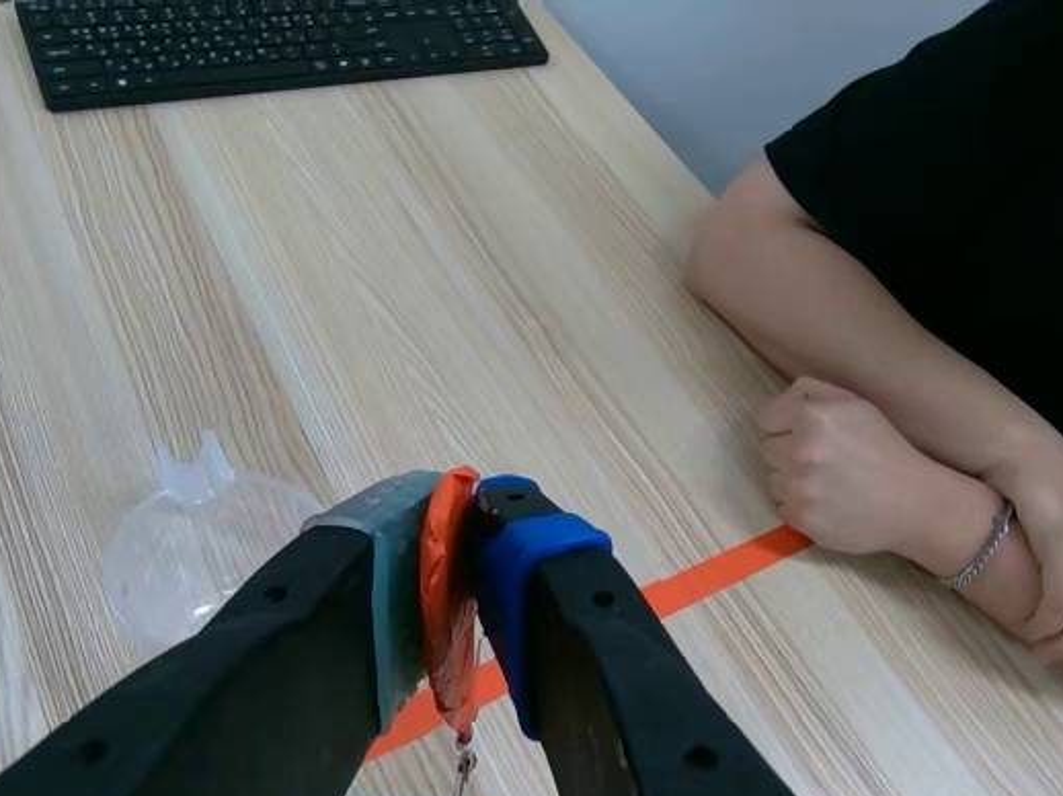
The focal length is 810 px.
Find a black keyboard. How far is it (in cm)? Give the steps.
Location: (103, 52)
Edges: (31, 55), (546, 55)
Apparent size = 546 - 31 = 515 px
Real size ≈ 40.8 cm
Distance = focal length * real size / apparent size = 810 * 40.8 / 515 = 64.2 cm
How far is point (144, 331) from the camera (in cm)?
49.1
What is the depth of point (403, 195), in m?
0.598
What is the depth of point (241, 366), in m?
0.491
